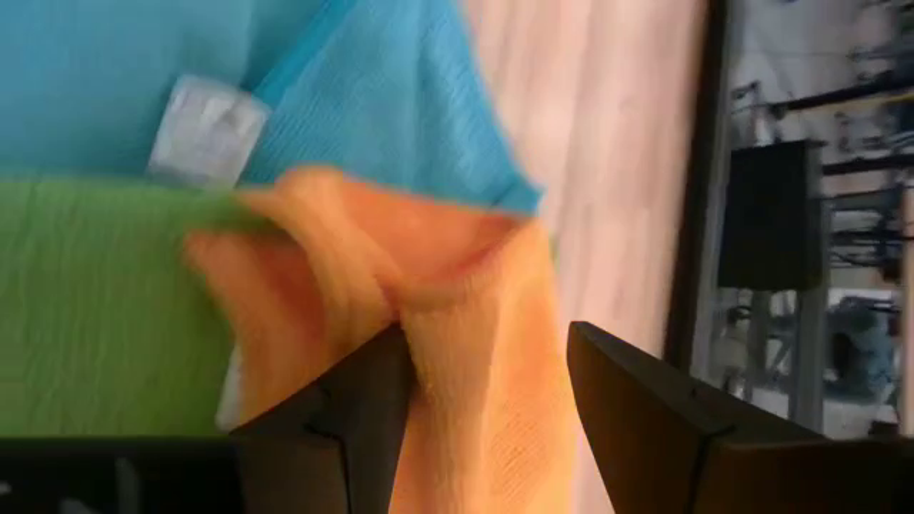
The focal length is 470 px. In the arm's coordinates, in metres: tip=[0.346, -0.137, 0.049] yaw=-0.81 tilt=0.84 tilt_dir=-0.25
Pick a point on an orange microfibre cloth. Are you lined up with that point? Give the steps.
Orange microfibre cloth: pixel (392, 257)
Going straight down, the gripper lands at: (494, 337)
Gap right in the picture ≈ -0.012 m
Gap up in the picture ≈ 0.019 m
Picture right, in the arm's axes = (cos(yaw), sin(yaw)) = (cos(-0.81), sin(-0.81)) = (0.689, -0.724)
Picture up, in the arm's axes = (-sin(yaw), cos(yaw)) = (0.724, 0.689)
Move = gap right · picture right + gap up · picture up = -0.012 · (0.689, -0.724) + 0.019 · (0.724, 0.689) = (0.005, 0.022) m
Goal = tip + move = (0.346, -0.137) + (0.005, 0.022) = (0.351, -0.115) m
Length of the move = √(0.005² + 0.022²) = 0.023 m
Lined up (within 0.02 m)? 0.023 ≥ 0.02, so no
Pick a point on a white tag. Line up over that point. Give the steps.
White tag: pixel (214, 120)
Going straight down, the gripper lands at: (494, 337)
Gap right in the picture ≈ -0.051 m
Gap up in the picture ≈ 0.049 m
Picture right, in the arm's axes = (cos(yaw), sin(yaw)) = (cos(-0.81), sin(-0.81)) = (0.689, -0.724)
Picture up, in the arm's axes = (-sin(yaw), cos(yaw)) = (0.724, 0.689)
Move = gap right · picture right + gap up · picture up = -0.051 · (0.689, -0.724) + 0.049 · (0.724, 0.689) = (0.000, 0.071) m
Goal = tip + move = (0.346, -0.137) + (0.000, 0.071) = (0.346, -0.066) m
Length of the move = √(0.000² + 0.071²) = 0.071 m
Lined up before moving (within 0.02 m)? 0.071 ≥ 0.02, so no
